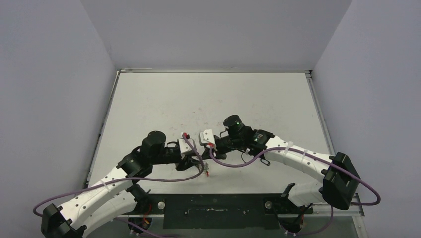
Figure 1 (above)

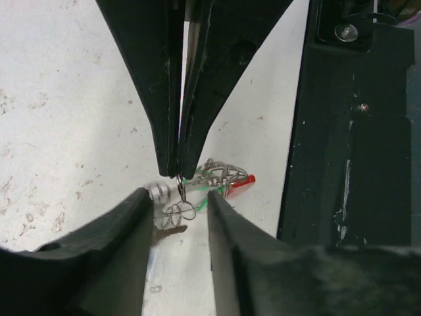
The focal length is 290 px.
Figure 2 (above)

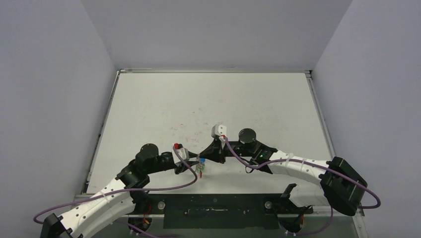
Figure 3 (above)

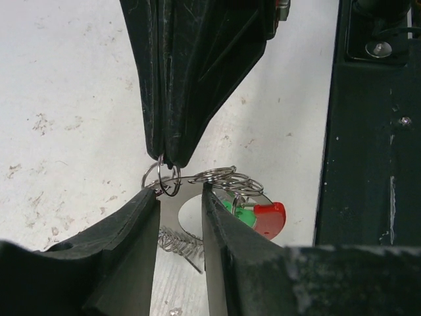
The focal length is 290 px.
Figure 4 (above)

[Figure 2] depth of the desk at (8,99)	32.7 cm
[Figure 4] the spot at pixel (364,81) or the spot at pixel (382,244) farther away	The spot at pixel (364,81)
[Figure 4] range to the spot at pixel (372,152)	31.6 cm
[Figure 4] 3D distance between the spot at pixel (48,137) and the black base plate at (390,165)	39.9 cm
